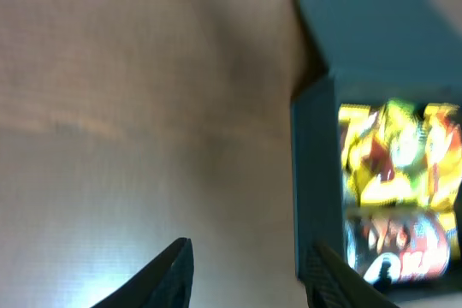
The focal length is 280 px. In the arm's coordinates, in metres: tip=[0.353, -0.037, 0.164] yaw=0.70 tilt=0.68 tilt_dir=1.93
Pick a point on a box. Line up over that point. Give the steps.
Box: at (396, 55)
Where the gripper would land: (198, 222)
Gap right in the image ≈ 0.168 m
Gap up in the image ≈ 0.156 m
Image right, in the arm's axes = (cos(yaw), sin(yaw)) = (cos(0.70), sin(0.70)) = (0.765, 0.644)
Image up, in the arm's axes = (-sin(yaw), cos(yaw)) = (-0.644, 0.765)
Move = gap right × image right + gap up × image up = 0.168 × (0.765, 0.644) + 0.156 × (-0.644, 0.765) = (0.028, 0.228) m
New position = tip + move = (0.353, -0.037) + (0.028, 0.228) = (0.381, 0.191) m
Distance to move = √(0.028² + 0.228²) = 0.230 m
Already lined up (within 0.02 m)? 0.230 ≥ 0.02, so no
